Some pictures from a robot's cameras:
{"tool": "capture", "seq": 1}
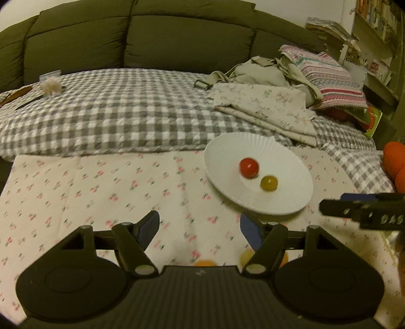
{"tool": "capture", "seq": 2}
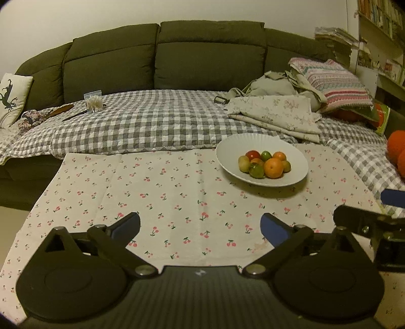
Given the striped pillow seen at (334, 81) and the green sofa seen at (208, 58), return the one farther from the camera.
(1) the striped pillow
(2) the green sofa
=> 2
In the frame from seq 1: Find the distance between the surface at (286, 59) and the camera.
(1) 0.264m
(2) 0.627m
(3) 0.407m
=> 2
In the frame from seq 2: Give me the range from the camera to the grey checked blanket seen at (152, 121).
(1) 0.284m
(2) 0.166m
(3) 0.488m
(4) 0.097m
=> 3
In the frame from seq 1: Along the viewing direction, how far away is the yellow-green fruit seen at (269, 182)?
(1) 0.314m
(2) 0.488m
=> 1
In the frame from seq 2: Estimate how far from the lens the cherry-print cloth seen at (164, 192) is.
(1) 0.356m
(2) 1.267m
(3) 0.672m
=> 1
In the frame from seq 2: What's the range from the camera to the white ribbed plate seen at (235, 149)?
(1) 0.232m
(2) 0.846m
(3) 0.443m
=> 3
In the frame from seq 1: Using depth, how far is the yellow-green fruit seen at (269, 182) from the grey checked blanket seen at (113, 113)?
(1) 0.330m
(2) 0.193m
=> 1
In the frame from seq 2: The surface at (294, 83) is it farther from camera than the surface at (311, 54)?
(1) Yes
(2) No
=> 2
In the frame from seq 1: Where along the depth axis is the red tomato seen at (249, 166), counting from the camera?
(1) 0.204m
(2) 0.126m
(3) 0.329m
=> 3
